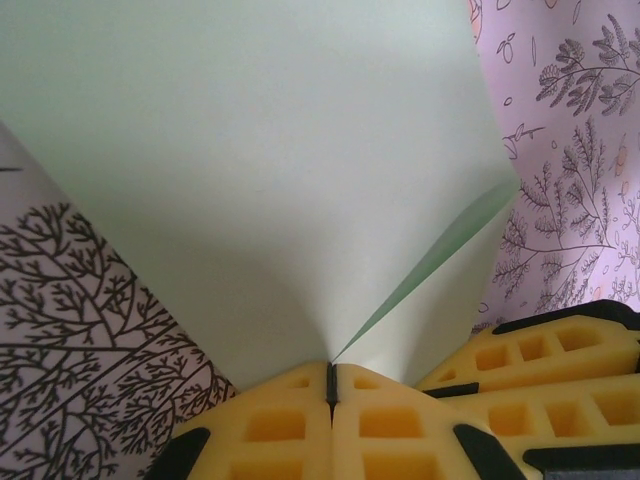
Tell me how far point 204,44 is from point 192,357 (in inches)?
2.19

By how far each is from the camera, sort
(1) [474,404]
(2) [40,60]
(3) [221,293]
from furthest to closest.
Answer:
(1) [474,404], (3) [221,293], (2) [40,60]

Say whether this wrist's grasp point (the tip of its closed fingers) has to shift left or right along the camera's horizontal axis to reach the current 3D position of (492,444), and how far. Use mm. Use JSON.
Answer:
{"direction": "right", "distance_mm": 24}

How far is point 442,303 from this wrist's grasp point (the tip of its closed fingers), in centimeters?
4.4

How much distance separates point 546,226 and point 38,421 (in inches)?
6.34

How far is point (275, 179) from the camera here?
75mm

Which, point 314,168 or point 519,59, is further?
point 519,59

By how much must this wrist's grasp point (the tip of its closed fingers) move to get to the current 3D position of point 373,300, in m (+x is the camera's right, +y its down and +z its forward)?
(0.011, -0.019, 0.005)

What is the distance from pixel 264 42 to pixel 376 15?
0.093ft

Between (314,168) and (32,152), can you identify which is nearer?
(32,152)

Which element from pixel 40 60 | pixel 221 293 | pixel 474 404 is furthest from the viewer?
pixel 474 404

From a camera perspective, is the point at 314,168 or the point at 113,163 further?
the point at 314,168

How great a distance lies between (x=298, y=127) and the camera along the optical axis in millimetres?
76

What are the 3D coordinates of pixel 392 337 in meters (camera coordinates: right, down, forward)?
(0.019, 0.026, 0.106)

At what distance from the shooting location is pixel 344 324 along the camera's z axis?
0.310 ft

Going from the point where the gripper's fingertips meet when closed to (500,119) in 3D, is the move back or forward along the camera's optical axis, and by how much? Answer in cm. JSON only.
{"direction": "forward", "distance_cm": 2.3}

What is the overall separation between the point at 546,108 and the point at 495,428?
10.4 cm

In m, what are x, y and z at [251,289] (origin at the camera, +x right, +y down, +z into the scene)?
(-0.014, 0.010, 0.077)

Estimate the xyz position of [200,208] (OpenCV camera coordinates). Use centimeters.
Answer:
(-2.1, -0.6, 6.8)

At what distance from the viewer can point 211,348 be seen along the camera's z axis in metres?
0.075

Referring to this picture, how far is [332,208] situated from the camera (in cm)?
8.5

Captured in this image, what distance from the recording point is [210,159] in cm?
6.7

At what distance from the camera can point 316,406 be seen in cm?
7.0

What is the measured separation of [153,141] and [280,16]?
1.28 inches

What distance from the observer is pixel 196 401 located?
7.6 cm

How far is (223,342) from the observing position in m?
0.076

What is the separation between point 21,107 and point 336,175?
0.178 ft
